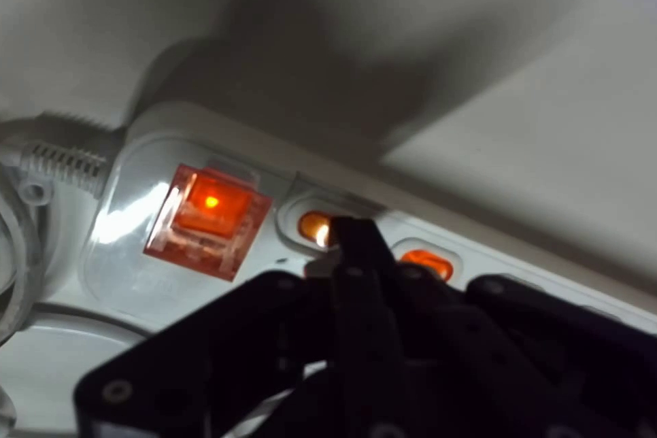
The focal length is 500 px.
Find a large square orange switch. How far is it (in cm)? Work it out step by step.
Location: (213, 210)
Endpoints: (162, 202), (252, 242)
Span in pixels = sqrt((252 - 162)**2 + (242 - 202)**2) = 98 px
True span ~ 3.3 cm
Depth = focal length * true span / span in pixels = 500 * 3.3 / 98 = 16.8 cm
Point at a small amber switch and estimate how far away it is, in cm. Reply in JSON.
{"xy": [313, 225], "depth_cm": 17.1}
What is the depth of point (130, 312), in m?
0.183
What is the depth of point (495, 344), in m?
0.093
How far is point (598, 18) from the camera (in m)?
0.190
